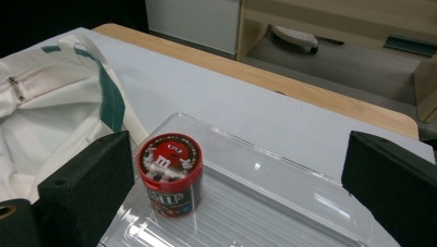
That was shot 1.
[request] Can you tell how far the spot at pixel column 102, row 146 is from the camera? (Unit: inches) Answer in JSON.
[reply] {"value_in": 3.0}
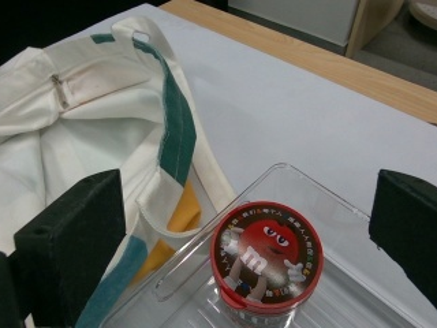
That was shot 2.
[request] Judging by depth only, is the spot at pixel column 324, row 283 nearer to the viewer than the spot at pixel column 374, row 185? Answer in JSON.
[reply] {"value": true}
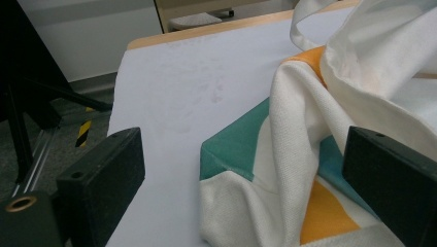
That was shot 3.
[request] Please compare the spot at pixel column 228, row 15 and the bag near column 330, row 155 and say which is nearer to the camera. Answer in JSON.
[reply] {"value": "bag near column 330, row 155"}
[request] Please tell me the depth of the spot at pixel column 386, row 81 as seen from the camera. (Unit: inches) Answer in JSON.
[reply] {"value_in": 7.1}
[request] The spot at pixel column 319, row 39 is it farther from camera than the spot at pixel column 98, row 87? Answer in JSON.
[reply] {"value": false}
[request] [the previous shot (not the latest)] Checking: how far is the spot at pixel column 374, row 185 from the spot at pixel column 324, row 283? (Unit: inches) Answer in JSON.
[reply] {"value_in": 4.5}
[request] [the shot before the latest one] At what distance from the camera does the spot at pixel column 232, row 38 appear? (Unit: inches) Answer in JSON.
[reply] {"value_in": 19.8}
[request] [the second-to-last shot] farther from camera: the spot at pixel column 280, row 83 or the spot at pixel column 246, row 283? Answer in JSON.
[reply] {"value": "spot at pixel column 280, row 83"}
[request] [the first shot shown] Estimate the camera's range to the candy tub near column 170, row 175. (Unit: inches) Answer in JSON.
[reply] {"value_in": 8.6}
